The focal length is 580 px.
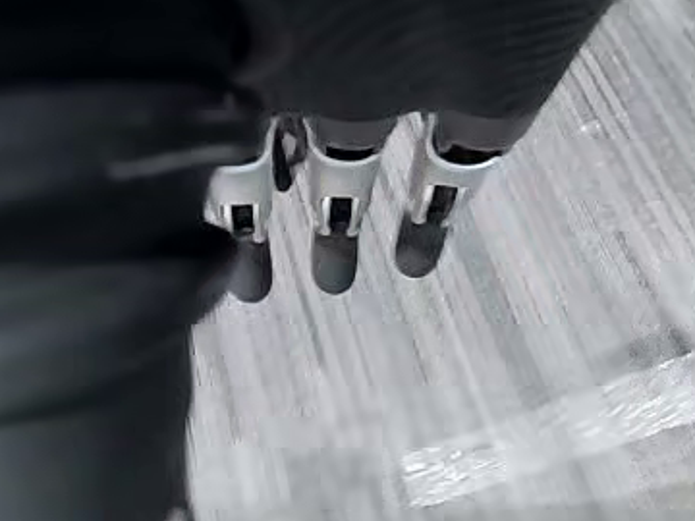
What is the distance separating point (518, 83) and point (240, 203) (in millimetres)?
72

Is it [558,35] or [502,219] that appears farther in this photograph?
[502,219]

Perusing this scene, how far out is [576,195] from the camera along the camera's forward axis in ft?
2.126

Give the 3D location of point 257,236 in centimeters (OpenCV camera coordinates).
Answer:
(-2.4, -0.6, 15.3)

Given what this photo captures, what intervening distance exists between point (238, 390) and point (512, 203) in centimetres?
39.2

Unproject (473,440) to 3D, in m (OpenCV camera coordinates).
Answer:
(0.129, 0.186, 0.596)

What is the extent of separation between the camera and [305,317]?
71.5 centimetres

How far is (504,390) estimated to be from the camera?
603 millimetres

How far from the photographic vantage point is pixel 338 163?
0.139 m

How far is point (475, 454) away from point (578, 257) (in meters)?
0.228

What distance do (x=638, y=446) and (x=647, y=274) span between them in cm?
16.6

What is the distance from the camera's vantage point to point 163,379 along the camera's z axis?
0.060 metres

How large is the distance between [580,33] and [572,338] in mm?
555

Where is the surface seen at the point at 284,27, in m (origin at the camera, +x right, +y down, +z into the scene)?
(-0.007, -0.025, 0.066)

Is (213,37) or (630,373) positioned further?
(630,373)

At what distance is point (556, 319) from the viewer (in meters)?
0.609

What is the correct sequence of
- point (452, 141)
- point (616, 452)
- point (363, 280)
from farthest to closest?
point (363, 280)
point (616, 452)
point (452, 141)

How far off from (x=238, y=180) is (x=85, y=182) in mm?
85

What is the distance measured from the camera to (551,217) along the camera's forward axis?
64.9 cm

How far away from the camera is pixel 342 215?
6.28 inches

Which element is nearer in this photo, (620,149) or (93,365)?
(93,365)

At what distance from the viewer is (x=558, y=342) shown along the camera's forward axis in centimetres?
60.0

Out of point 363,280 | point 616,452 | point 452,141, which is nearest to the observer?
point 452,141
